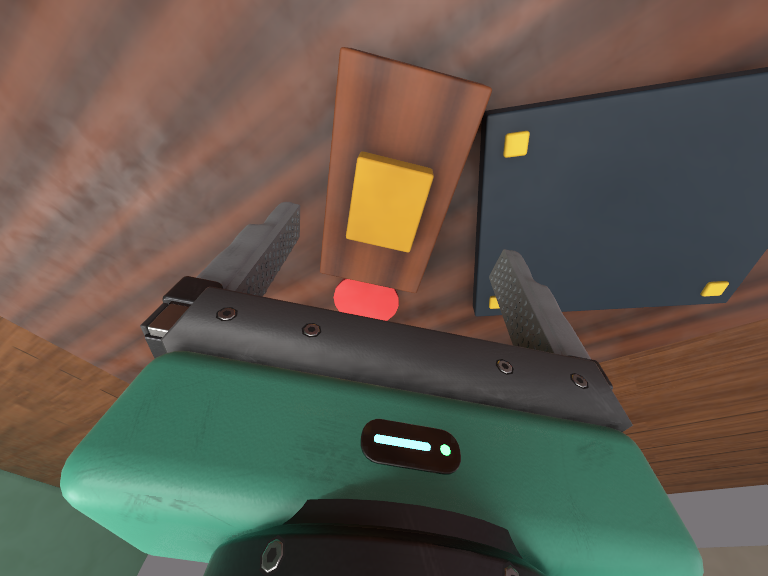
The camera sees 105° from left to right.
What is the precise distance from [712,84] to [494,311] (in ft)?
0.663

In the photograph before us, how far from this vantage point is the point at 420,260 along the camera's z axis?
244 millimetres

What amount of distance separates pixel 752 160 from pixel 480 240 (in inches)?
6.88

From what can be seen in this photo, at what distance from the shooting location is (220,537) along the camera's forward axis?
0.049 meters

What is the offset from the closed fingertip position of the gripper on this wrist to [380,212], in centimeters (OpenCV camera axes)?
(-1.1, -2.7, 4.1)

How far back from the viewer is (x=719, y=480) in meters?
2.227

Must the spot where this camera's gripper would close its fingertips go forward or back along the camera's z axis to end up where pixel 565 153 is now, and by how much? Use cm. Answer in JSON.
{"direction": "forward", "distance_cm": 3.4}

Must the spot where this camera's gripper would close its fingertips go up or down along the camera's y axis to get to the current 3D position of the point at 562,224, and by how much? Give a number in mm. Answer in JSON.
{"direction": "up", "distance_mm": 24}

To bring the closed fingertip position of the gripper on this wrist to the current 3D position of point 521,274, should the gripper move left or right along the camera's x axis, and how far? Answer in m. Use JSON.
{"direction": "right", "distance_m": 0.058}

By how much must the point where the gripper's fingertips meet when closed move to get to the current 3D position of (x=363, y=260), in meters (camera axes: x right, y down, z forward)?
(-0.026, 0.002, 0.086)

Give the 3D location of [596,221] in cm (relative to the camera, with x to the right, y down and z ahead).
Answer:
(16.3, -5.1, 22.5)

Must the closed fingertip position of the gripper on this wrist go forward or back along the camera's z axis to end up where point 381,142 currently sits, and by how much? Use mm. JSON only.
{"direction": "forward", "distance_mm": 27}

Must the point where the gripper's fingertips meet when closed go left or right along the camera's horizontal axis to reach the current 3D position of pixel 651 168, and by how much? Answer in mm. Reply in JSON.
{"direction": "right", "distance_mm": 173}

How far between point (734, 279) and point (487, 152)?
0.246 meters

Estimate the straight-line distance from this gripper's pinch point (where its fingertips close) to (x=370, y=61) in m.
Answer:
0.103

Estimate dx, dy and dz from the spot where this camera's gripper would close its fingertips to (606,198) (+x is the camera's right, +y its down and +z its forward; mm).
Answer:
(153, -40, 51)

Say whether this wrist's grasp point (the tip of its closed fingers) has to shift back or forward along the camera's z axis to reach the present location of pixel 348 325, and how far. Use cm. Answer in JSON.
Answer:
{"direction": "back", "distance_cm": 8.6}

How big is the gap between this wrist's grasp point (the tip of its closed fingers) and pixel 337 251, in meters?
0.095

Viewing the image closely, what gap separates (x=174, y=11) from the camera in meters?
0.180

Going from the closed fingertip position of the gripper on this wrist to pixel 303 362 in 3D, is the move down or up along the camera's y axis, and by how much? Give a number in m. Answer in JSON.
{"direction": "down", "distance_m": 0.042}
